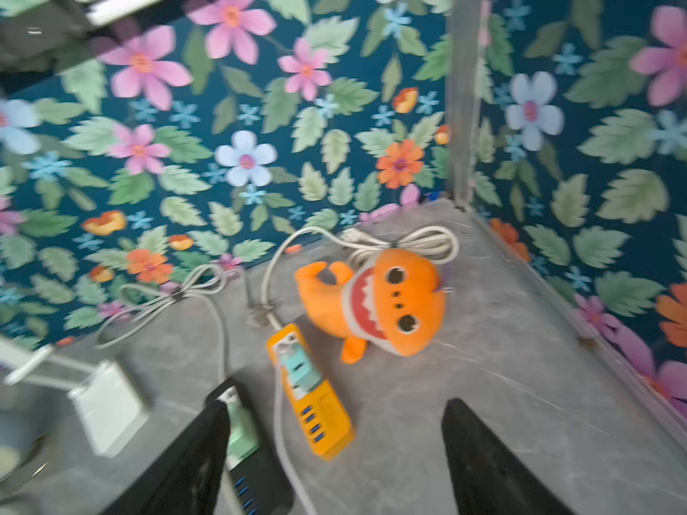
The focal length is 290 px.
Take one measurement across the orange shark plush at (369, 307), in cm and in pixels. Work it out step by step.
Physical size ≈ 18.0 cm
Endpoints: (309, 318), (445, 294)
Size in pixels = sqrt((445 - 309)^2 + (318 - 294)^2) = 138 px
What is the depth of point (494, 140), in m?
0.432
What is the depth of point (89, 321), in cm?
56.9
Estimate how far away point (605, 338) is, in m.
0.333
